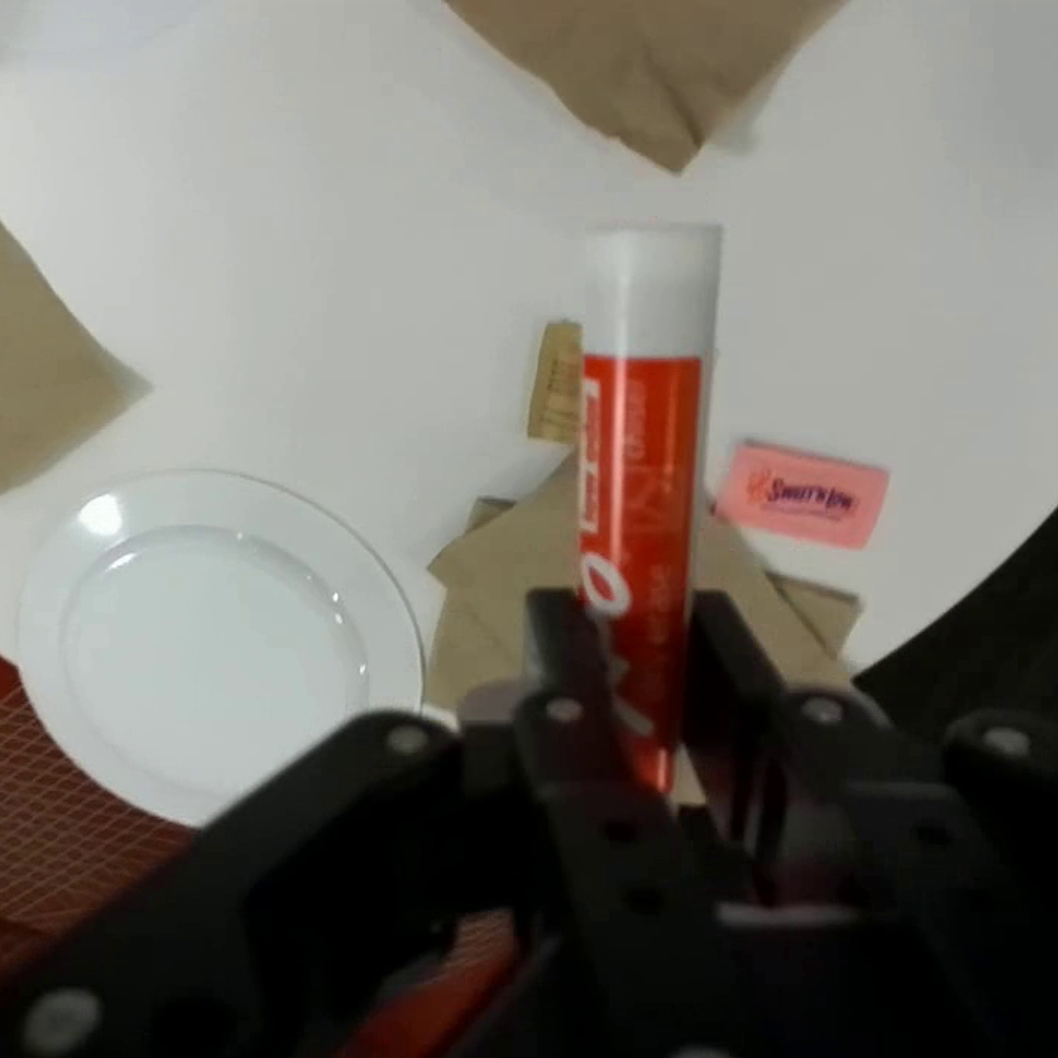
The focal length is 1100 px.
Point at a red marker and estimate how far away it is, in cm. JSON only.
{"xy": [655, 435], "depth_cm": 14.4}
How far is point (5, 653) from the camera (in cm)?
51.1
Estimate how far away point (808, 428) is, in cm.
43.1
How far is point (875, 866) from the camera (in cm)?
9.3
